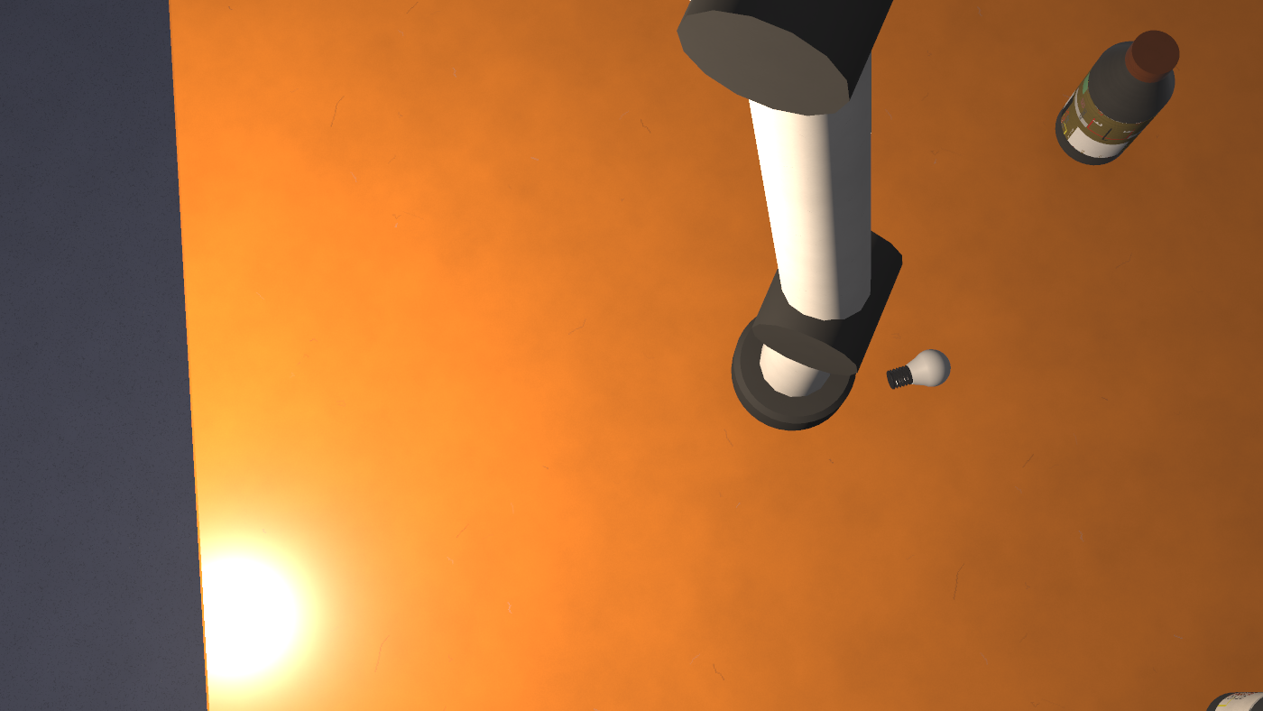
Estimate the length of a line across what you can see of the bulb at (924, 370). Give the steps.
Physical size ~ 4.2 cm
Endpoints: (892, 387), (948, 359)
Size in pixels = sqrt((948 - 892)**2 + (387 - 359)**2) = 63 px
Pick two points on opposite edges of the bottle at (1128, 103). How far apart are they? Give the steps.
Physical size ~ 5.1 cm
Endpoints: (1090, 70), (1149, 122)
Size in pixels = sqrt((1149 - 1090)**2 + (122 - 70)**2) = 79 px
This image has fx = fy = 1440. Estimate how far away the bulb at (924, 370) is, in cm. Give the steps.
Depth = focal length * physical size / size in pixels = 1440 * 4.2 / 63 = 96.0 cm
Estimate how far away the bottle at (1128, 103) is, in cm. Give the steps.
Depth = focal length * physical size / size in pixels = 1440 * 5.1 / 79 = 93.0 cm
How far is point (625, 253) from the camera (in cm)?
101.3
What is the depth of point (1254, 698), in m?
0.883
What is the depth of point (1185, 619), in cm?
95.4
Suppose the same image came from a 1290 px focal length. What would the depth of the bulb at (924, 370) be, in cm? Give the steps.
Depth = focal length * physical size / size in pixels = 1290 * 4.2 / 63 = 86.0 cm
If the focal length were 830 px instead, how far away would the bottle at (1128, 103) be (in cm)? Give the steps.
Depth = focal length * physical size / size in pixels = 830 * 5.1 / 79 = 53.6 cm
